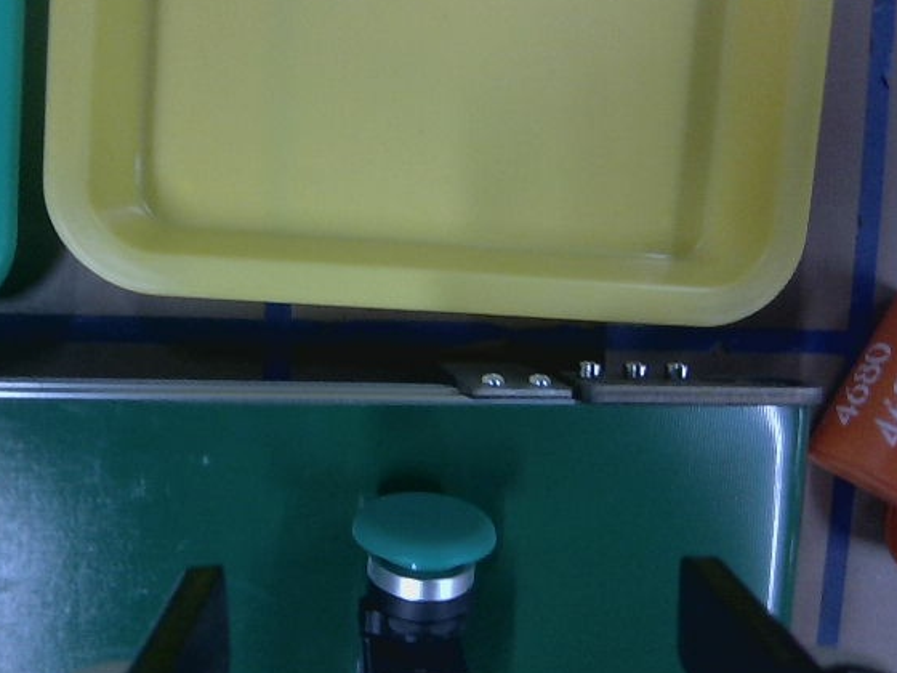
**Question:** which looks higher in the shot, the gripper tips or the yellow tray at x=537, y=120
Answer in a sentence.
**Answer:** In the shot, the yellow tray at x=537, y=120 appears higher than the gripper tips.

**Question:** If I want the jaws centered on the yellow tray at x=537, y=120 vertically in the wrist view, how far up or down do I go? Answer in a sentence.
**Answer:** Looking through the wrist camera, the vertical separation between the gripper's forward line and the yellow tray is 11.5 cm up.

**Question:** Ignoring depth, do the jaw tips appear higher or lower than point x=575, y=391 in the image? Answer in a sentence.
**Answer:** In the image, the jaw tips appear lower than point x=575, y=391.

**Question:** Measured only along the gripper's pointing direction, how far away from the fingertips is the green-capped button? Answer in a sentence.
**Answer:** The axial distance from the jaws to the green-capped button is 4.9 cm.

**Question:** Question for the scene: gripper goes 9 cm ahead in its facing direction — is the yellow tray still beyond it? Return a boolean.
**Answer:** True

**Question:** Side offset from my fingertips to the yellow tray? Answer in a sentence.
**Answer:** To line the gripper up with the yellow tray, it needs to move 4.2 cm to the right.

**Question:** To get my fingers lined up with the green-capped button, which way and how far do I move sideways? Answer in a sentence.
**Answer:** Relative to the jaws, the side-to-side position of the green-capped button is 0.5 cm to the left.

